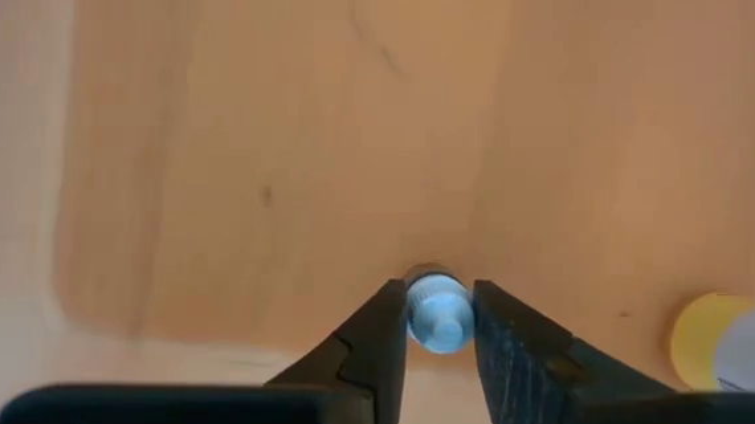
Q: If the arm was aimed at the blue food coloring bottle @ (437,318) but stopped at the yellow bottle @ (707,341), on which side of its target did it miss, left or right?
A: right
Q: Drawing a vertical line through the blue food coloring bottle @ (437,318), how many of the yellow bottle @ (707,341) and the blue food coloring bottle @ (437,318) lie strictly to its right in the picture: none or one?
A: one
